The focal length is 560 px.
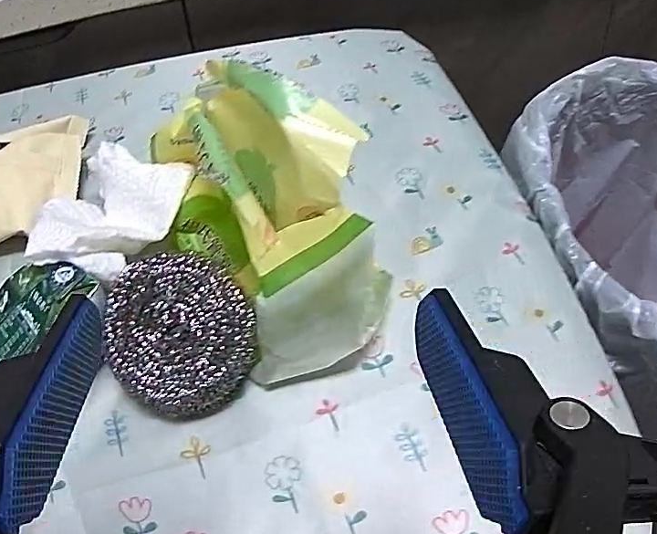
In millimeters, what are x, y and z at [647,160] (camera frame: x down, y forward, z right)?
(-80, 440, 285)

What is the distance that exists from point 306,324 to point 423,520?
0.332 feet

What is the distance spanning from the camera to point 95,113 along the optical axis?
39.7cm

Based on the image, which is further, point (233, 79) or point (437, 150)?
point (437, 150)

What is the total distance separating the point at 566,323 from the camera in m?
0.277

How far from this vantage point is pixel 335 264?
230 mm

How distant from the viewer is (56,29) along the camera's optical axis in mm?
445

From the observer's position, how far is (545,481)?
76 millimetres

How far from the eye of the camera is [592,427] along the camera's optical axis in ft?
0.266

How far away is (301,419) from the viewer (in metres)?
0.257

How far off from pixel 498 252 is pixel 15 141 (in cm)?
30.9

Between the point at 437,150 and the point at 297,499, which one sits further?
the point at 437,150

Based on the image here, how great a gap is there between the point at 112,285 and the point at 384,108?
8.91 inches

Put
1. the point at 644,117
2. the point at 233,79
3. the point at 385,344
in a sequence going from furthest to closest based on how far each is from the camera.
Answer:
1. the point at 644,117
2. the point at 385,344
3. the point at 233,79

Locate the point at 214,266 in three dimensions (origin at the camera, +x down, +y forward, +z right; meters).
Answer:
(0.000, 0.250, -0.050)

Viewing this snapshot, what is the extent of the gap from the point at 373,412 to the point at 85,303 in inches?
6.84

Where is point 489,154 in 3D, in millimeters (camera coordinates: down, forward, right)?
(-70, 355, 106)

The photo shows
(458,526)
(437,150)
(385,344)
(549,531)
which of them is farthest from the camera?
(437,150)

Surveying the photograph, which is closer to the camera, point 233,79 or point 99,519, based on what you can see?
point 99,519

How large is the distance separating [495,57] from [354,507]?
532 mm

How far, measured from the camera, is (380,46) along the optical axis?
0.435 m

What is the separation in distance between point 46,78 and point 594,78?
0.490 m

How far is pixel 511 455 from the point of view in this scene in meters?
0.079
